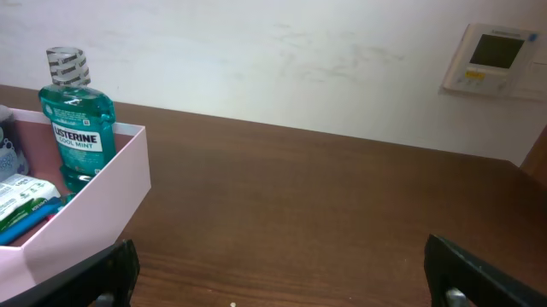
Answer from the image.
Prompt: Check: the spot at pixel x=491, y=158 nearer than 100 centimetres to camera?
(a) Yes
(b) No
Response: (a) Yes

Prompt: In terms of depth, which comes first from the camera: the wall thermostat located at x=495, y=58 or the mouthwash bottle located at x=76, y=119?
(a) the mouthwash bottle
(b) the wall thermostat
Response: (a) the mouthwash bottle

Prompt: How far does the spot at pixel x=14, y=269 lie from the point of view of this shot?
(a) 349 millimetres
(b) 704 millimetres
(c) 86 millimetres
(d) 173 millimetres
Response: (d) 173 millimetres

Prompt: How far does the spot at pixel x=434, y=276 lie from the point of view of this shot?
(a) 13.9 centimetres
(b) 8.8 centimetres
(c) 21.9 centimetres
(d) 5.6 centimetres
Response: (b) 8.8 centimetres

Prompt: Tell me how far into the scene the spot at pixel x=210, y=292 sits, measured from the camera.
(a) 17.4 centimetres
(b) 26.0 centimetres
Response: (b) 26.0 centimetres

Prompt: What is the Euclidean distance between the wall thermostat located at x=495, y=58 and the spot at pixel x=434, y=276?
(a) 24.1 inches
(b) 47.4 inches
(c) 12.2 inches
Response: (a) 24.1 inches

